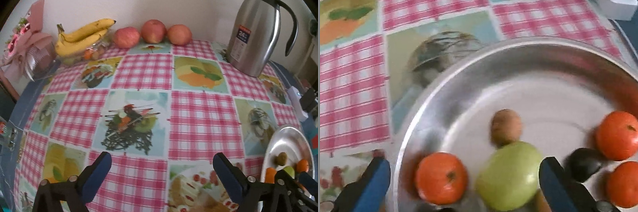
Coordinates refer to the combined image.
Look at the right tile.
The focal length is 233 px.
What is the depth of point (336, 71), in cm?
22.8
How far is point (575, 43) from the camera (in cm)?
17.8
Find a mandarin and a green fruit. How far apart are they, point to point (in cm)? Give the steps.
Mandarin: at (441, 178), depth ≈ 14.4 cm
Green fruit: at (510, 178), depth ≈ 13.7 cm
Gap across the image ≈ 4.3 cm
Depth gap = 14.4 - 13.7 = 0.7 cm
Distance = sqrt(gap across the image^2 + depth gap^2) = sqrt(4.3^2 + 0.7^2) = 4.4 cm
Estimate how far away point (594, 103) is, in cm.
18.4
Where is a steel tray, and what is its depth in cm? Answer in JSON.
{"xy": [540, 45], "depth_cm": 18.1}
